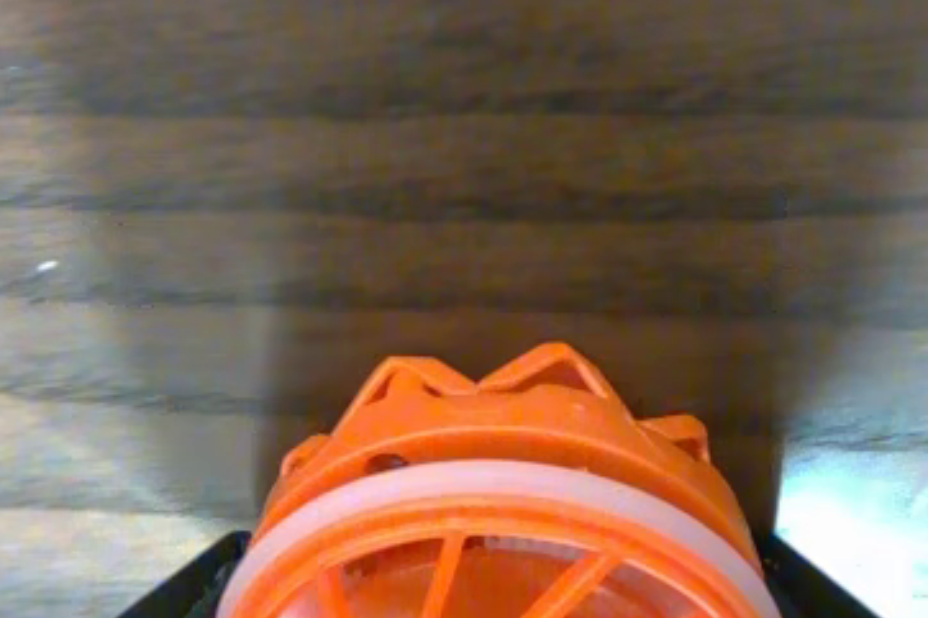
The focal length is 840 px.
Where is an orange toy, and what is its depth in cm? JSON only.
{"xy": [496, 588], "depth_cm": 7.1}
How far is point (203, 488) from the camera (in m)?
0.096
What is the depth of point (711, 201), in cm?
7.6
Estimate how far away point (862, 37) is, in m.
0.068
